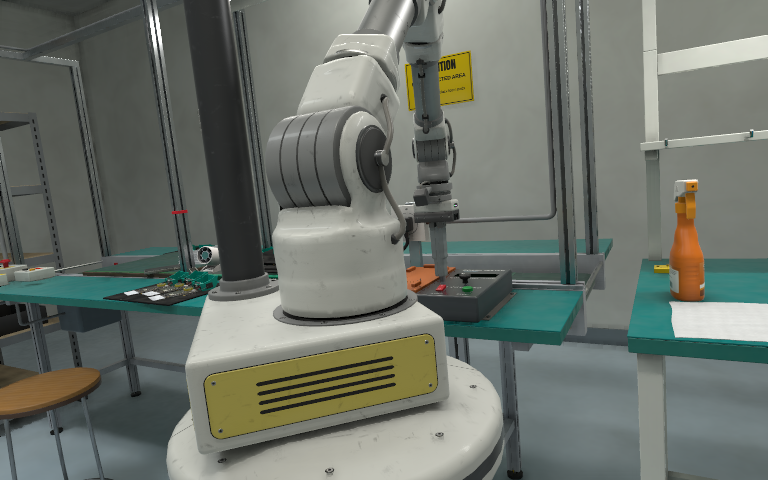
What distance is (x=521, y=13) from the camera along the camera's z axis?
2680 millimetres

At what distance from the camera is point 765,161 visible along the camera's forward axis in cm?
227.9

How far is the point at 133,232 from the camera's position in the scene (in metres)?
4.592

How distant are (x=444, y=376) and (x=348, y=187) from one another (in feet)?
0.628

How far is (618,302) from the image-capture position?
2.678 m

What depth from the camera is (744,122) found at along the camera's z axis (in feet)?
7.524

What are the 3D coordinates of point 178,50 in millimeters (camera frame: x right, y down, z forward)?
(-1618, -1492, 3946)

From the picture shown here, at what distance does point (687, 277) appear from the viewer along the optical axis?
0.916 metres

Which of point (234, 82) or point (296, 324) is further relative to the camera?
point (234, 82)

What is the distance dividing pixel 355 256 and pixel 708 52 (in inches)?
45.19

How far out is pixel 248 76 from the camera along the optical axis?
6.365ft

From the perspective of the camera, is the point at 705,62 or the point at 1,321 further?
the point at 1,321

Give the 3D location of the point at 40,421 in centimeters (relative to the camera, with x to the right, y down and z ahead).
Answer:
(-168.3, 88.9, 245.6)

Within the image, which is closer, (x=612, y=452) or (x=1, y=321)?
(x=612, y=452)

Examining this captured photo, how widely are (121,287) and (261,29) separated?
248.7 cm

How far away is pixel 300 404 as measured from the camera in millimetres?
417

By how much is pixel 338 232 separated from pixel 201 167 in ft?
12.790

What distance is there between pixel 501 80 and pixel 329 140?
257.3cm

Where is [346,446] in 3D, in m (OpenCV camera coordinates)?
(-0.031, 0.169, 0.410)

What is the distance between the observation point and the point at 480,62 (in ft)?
9.272

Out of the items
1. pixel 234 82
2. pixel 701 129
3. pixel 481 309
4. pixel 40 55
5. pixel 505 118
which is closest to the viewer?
pixel 234 82

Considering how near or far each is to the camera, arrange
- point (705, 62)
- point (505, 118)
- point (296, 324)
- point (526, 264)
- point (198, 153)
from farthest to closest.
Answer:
1. point (198, 153)
2. point (505, 118)
3. point (526, 264)
4. point (705, 62)
5. point (296, 324)

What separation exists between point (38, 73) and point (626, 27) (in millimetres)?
4502
